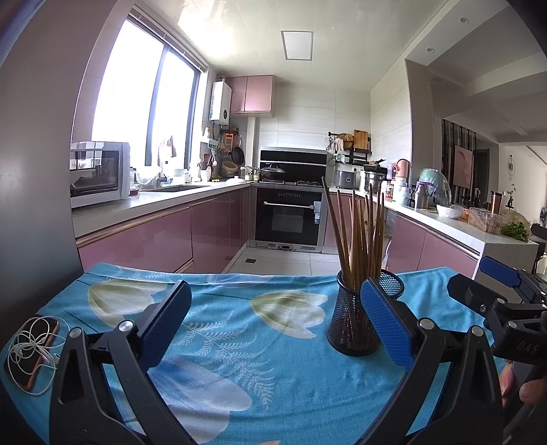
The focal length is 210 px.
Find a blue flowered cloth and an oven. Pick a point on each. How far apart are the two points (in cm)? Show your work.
Blue flowered cloth: pixel (249, 368), depth ≈ 20.1 cm
Oven: pixel (291, 215), depth ≈ 246.7 cm
Offset across the image ≈ 31.6 cm
Depth offset = 246.7 − 20.1 = 226.6 cm
Straight-line distance = √(offset across the image² + depth offset²) = √(31.6² + 226.6²) = 228.8 cm
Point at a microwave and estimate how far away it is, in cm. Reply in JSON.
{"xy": [99, 166], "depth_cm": 58.2}
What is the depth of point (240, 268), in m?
2.001
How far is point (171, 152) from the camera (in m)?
1.303
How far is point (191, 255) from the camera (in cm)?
113.7
